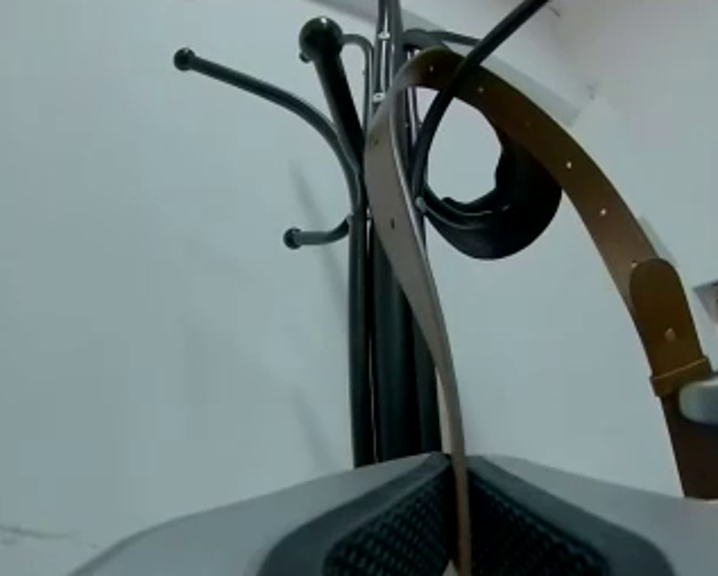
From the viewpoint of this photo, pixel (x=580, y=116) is 106.2 cm away.
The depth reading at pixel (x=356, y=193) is 25.0 cm.
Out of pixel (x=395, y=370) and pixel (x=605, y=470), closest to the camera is pixel (x=395, y=370).
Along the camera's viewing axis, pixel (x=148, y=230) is 46.4 cm out.
